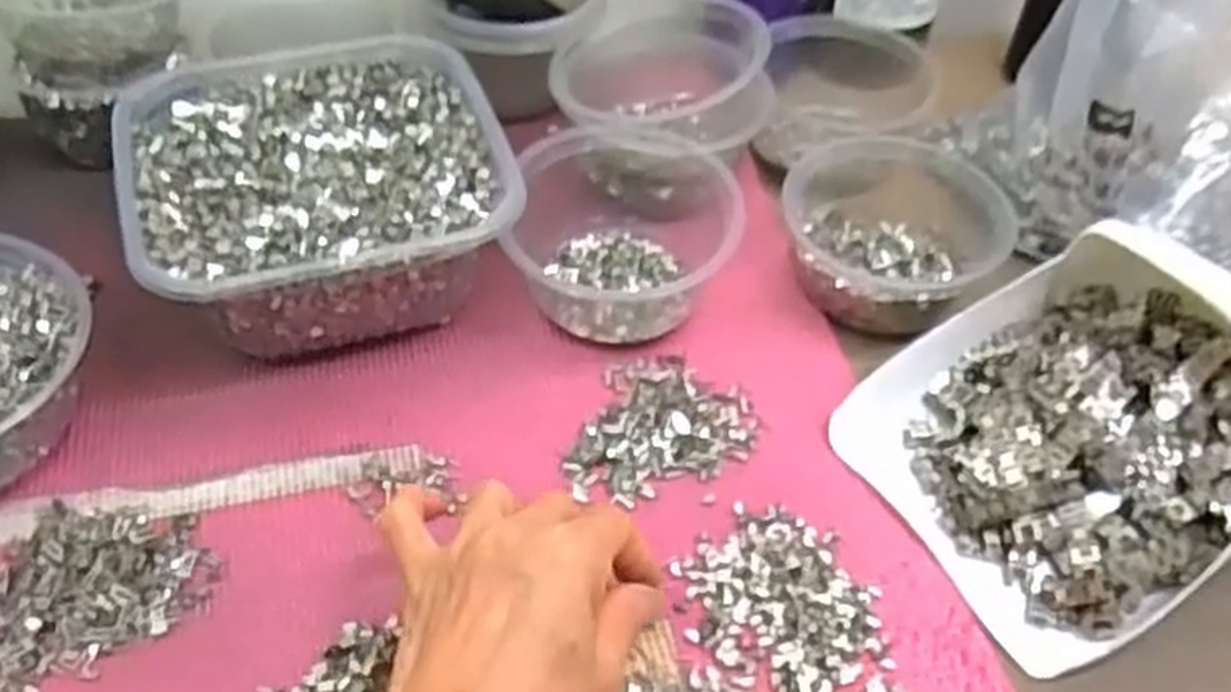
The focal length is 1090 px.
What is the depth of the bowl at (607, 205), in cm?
55.0
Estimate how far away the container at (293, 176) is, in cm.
54.7
